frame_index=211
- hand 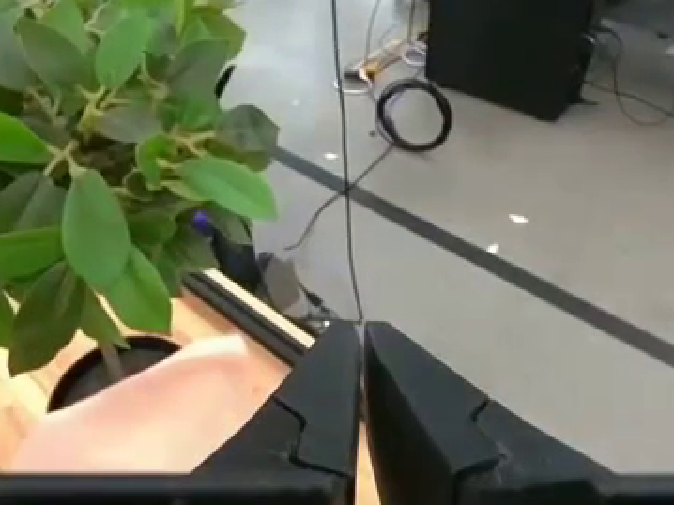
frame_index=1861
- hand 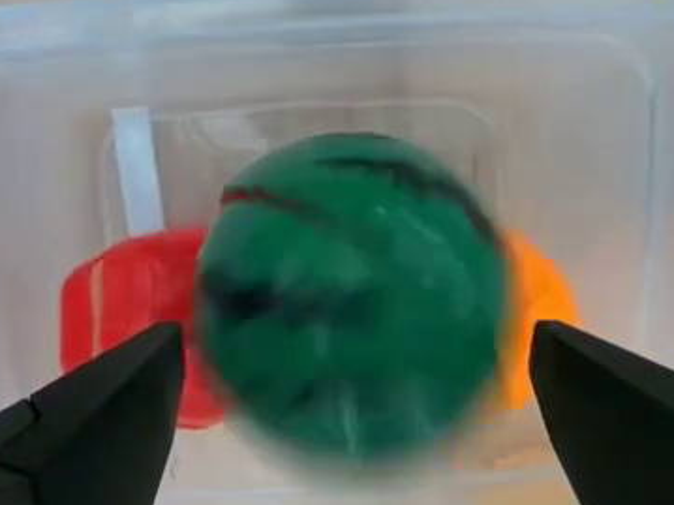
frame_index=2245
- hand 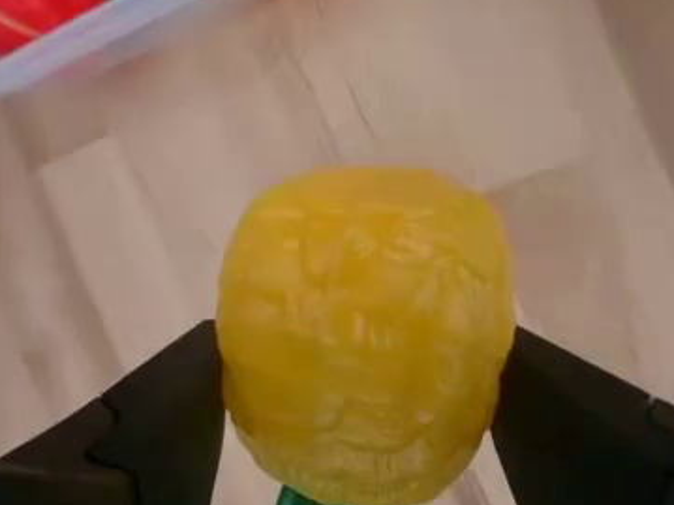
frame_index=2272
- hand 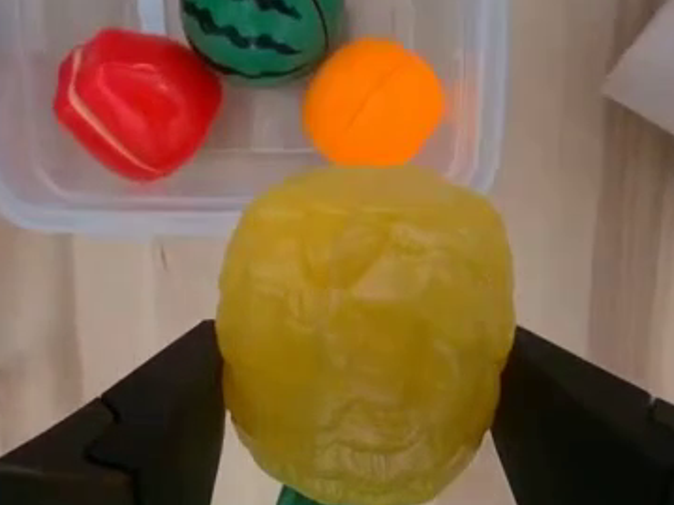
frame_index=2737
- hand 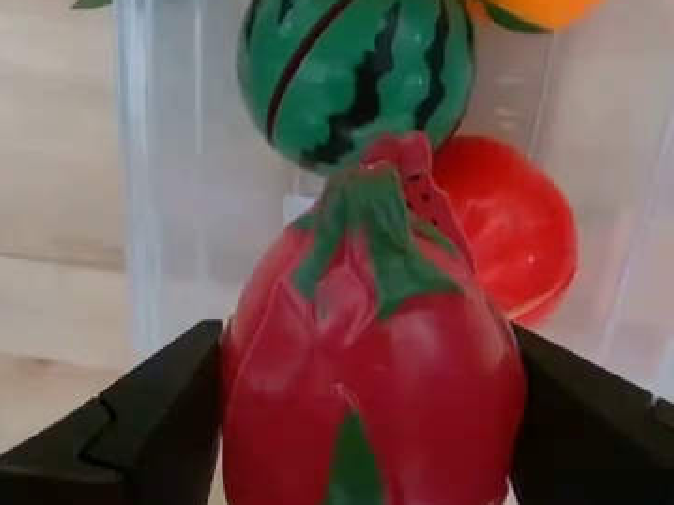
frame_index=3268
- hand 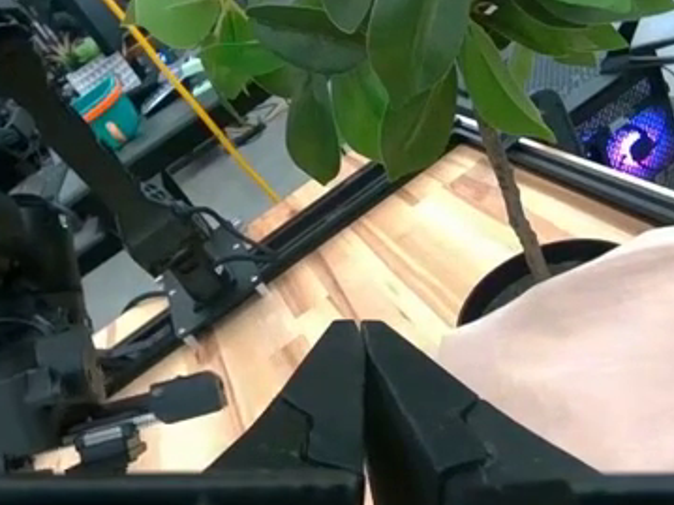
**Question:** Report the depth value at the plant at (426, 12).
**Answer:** ~0.16 metres.

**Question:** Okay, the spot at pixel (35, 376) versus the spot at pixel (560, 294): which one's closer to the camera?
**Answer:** The spot at pixel (35, 376).

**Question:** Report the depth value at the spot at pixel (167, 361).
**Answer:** ~0.73 metres.

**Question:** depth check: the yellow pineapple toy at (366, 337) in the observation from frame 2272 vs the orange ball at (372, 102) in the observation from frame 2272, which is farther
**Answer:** The orange ball.

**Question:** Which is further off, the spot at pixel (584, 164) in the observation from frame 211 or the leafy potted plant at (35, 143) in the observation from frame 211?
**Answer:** The spot at pixel (584, 164) in the observation from frame 211.

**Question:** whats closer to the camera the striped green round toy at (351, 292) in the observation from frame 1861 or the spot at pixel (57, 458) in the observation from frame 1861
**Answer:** The spot at pixel (57, 458) in the observation from frame 1861.

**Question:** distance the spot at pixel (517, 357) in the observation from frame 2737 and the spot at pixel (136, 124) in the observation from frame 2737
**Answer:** ~0.16 metres.

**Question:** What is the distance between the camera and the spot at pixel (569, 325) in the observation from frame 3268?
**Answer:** ~0.33 metres.

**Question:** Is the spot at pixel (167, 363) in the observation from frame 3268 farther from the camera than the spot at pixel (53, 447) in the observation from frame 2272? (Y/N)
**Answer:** Y.

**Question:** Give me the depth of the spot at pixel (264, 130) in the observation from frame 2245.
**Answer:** ~0.25 metres.

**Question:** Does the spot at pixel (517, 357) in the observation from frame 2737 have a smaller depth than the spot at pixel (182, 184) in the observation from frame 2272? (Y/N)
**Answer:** Y.

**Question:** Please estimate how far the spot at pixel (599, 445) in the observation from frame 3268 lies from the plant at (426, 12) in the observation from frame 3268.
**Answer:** ~0.23 metres.

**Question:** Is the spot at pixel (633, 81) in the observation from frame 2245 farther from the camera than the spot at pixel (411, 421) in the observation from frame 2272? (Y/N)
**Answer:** Y.

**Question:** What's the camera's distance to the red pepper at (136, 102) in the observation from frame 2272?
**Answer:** ~0.21 metres.

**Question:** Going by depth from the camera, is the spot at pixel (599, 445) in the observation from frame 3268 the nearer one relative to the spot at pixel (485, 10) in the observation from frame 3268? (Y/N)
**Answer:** N.

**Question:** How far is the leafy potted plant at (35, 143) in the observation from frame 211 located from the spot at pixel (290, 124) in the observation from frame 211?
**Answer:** ~2.35 metres.

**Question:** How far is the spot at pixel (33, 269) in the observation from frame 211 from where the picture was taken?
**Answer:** ~0.23 metres.

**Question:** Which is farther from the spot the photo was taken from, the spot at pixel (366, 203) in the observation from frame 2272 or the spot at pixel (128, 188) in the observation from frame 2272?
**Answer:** The spot at pixel (128, 188) in the observation from frame 2272.

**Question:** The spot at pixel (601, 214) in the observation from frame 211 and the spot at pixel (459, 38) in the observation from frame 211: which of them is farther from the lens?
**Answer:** The spot at pixel (459, 38) in the observation from frame 211.

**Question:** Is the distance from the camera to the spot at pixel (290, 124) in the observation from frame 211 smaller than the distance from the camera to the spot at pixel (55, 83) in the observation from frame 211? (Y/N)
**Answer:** N.

